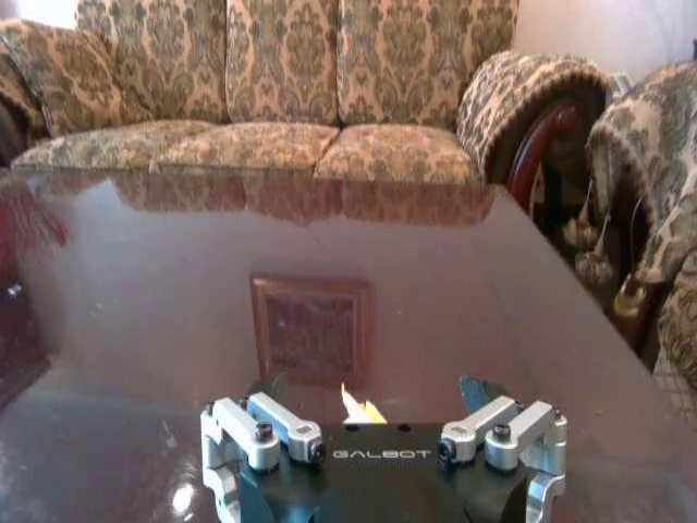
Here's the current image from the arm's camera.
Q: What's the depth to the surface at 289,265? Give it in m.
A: 0.452 meters
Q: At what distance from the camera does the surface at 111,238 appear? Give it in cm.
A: 51.7 centimeters
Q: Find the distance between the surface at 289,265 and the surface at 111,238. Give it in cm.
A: 28.2 centimeters
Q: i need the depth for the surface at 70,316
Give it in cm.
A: 36.0 centimeters
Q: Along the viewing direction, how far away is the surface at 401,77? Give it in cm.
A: 152.1 centimeters
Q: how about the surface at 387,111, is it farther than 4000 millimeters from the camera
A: Nope
